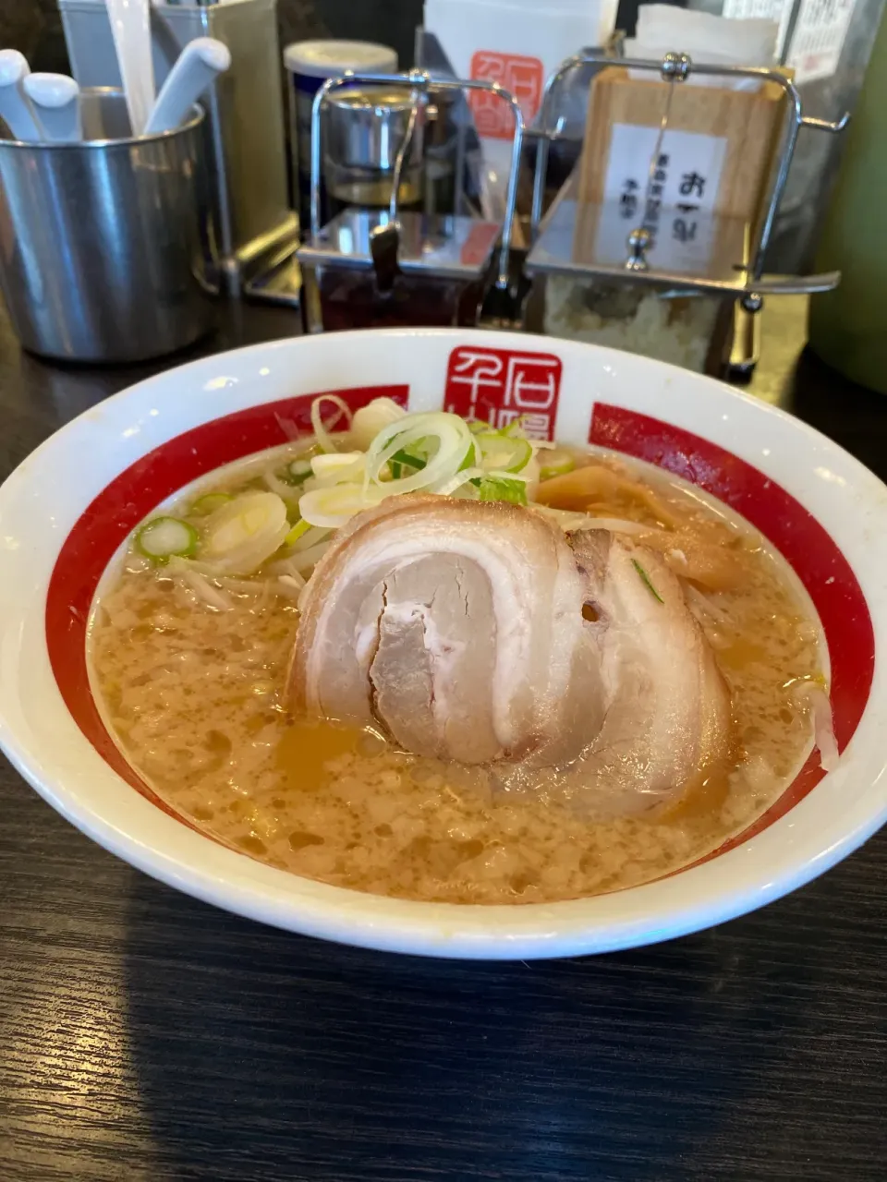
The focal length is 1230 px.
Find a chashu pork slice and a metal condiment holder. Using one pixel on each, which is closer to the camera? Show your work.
Chashu pork slice: at (452, 633), depth: about 32.7 cm
Metal condiment holder: at (725, 231), depth: about 50.7 cm
Comparison: 32.7 < 50.7
Answer: chashu pork slice
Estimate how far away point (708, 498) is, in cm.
41.0
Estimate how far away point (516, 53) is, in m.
0.56
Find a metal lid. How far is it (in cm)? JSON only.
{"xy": [414, 244], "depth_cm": 50.6}
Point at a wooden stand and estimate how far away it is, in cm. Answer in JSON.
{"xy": [697, 117], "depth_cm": 49.4}
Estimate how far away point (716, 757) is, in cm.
32.7
